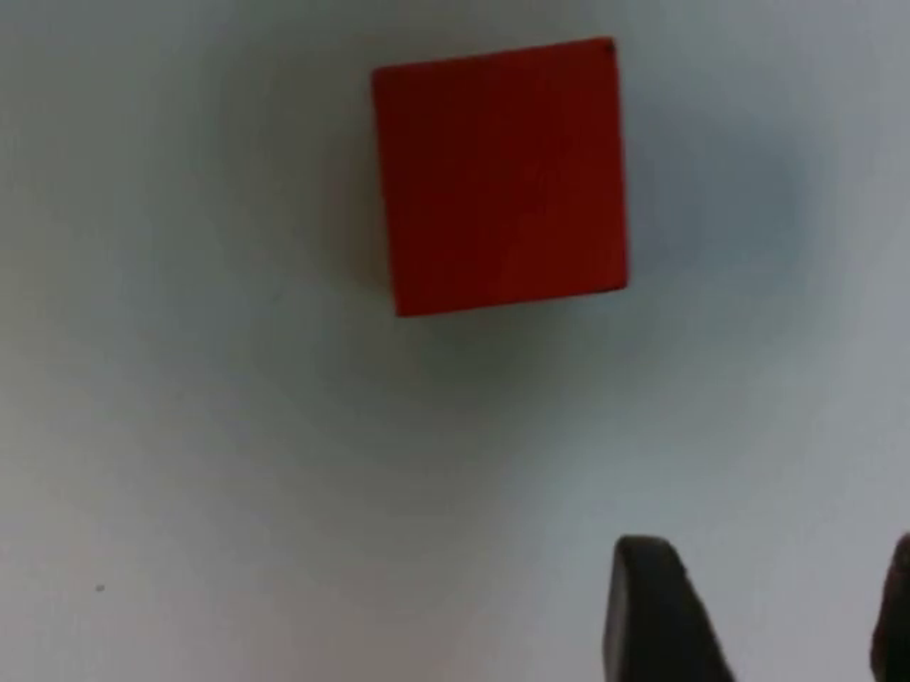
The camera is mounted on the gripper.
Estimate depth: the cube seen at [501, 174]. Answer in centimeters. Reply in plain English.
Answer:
Seen from the camera, the cube seen at [501, 174] lies at a depth of 17.8 centimeters.
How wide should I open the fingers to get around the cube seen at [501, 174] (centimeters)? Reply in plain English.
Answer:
To fit around the cube seen at [501, 174], the fingers should spread 5.0 centimeters.
